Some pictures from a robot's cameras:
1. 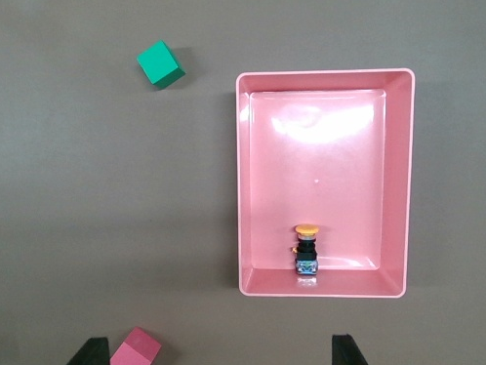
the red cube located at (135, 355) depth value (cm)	62.7
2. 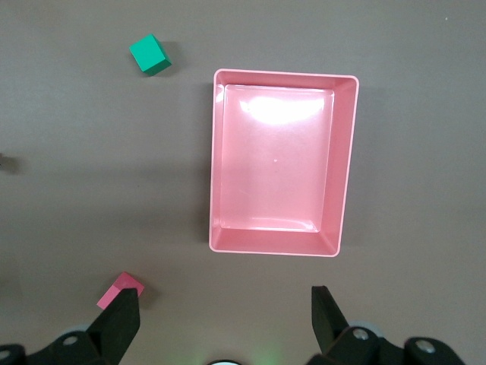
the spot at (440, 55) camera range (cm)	56.4
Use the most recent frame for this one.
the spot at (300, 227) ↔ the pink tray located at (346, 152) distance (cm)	20.0
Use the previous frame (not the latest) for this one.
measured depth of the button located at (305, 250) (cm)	61.1
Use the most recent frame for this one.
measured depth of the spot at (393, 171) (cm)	61.1
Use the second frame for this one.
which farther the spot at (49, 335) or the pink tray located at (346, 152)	spot at (49, 335)
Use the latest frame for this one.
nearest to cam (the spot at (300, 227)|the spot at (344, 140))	spot at (344, 140)
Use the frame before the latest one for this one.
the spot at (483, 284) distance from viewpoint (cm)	61.6
